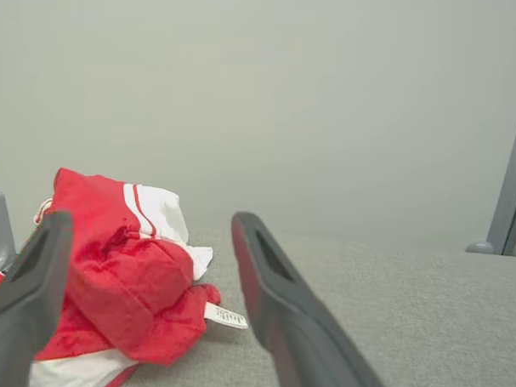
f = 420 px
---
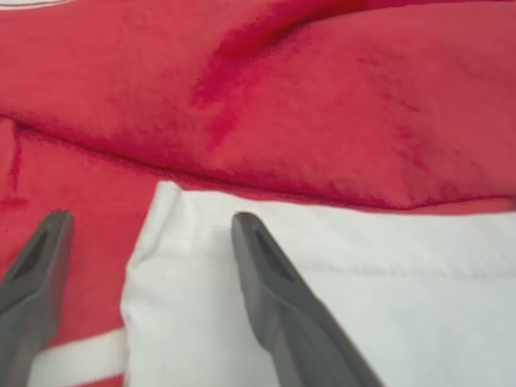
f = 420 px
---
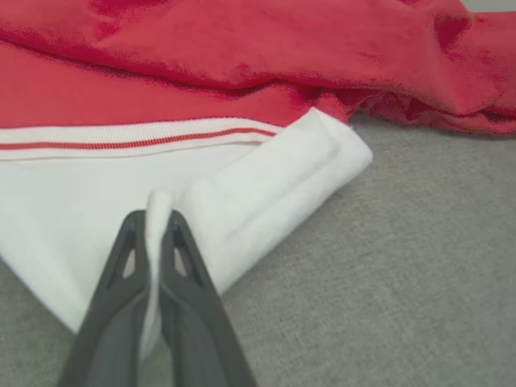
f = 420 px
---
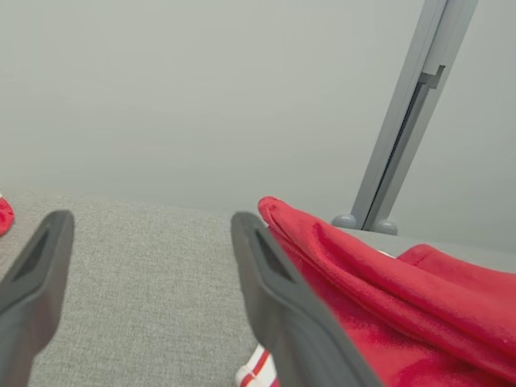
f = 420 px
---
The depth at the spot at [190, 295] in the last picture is 28.8 cm.
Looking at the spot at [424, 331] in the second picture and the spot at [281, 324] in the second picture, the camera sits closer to the spot at [281, 324] in the second picture.
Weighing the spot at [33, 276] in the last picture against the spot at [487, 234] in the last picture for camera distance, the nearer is the spot at [33, 276] in the last picture.
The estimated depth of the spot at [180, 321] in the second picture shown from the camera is 10.3 cm.
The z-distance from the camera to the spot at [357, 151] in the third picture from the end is 14.2 cm.
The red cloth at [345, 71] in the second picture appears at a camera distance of 15.3 cm.
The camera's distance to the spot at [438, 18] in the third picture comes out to 21.9 cm.
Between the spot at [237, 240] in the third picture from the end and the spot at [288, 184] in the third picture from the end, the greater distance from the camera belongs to the spot at [288, 184] in the third picture from the end.
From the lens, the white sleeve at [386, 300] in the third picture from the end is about 12.0 cm away.
